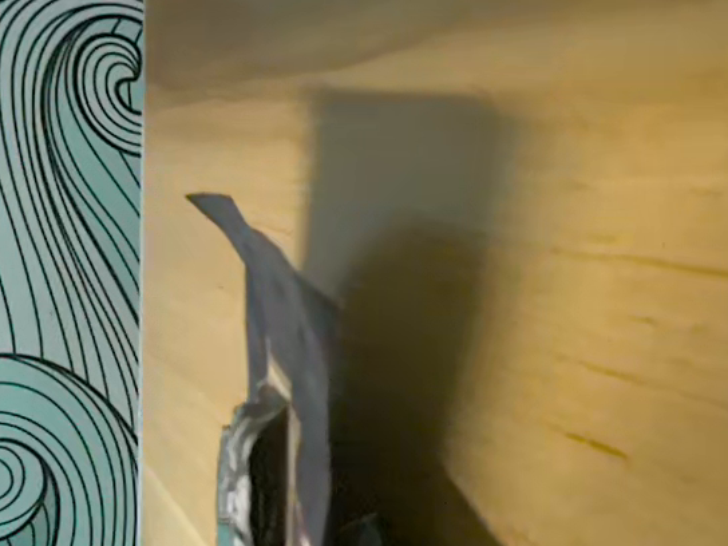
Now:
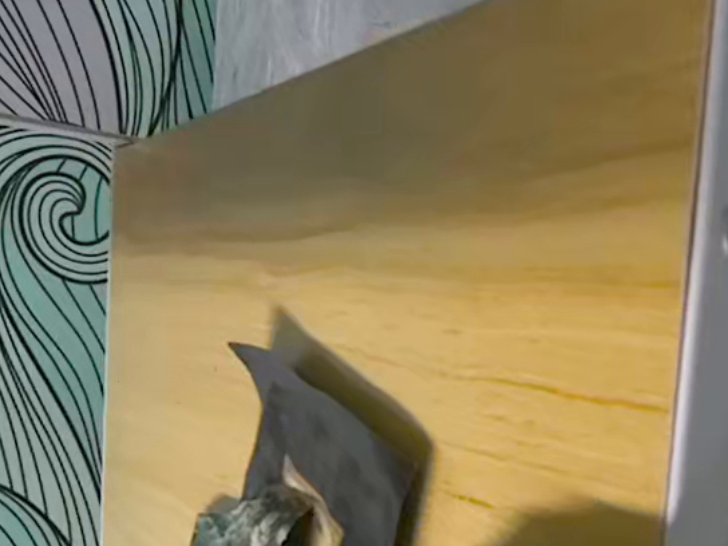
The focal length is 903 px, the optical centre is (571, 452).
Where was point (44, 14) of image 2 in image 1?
out of view
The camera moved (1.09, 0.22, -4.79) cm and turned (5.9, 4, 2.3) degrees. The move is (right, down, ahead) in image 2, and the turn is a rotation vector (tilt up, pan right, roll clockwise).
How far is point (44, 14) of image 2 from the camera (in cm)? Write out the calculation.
Match in image 1: out of view, so can't triangulate
Depth by eye ≈ 68.7 cm
